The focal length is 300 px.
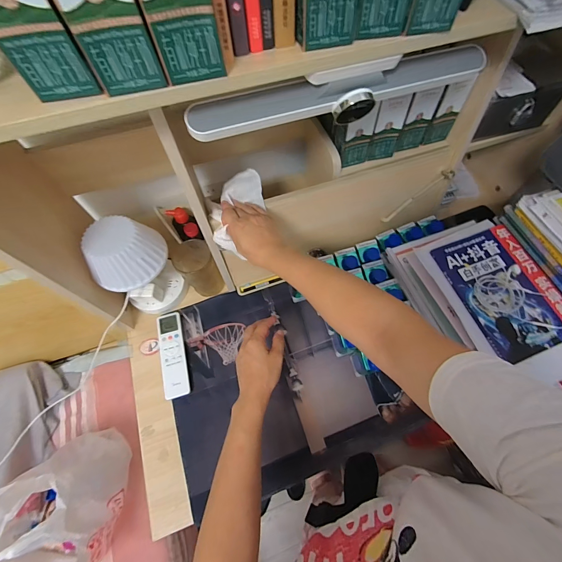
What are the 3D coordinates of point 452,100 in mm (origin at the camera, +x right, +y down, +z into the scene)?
(307, -321, 508)

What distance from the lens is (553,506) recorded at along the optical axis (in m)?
0.17

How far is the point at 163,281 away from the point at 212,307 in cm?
12.5

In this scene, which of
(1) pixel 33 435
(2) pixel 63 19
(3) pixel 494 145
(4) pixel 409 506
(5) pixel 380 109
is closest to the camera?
(2) pixel 63 19

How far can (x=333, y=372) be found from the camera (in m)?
0.62

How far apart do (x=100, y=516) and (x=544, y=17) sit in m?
1.11

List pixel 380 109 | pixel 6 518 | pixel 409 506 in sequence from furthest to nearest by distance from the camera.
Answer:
1. pixel 6 518
2. pixel 380 109
3. pixel 409 506

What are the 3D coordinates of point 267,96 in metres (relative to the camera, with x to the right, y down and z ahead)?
(-0.014, -0.213, 0.341)

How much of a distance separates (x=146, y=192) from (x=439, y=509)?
742 millimetres

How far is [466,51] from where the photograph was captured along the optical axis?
37.8cm

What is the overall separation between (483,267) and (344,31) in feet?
1.52

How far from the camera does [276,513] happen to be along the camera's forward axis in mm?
1156

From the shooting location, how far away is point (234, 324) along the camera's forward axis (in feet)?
2.23

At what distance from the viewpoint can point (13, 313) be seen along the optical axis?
0.80m

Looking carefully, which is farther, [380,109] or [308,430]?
[308,430]

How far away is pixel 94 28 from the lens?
9.41 inches

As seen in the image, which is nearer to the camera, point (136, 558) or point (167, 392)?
point (167, 392)

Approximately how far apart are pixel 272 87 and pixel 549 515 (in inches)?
16.70

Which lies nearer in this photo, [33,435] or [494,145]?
[494,145]

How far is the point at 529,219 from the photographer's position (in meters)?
0.53

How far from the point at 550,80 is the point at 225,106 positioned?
66.1 cm

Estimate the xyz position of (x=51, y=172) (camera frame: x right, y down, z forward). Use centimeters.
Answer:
(-40.2, -19.3, 54.8)

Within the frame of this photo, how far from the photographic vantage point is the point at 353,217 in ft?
2.13
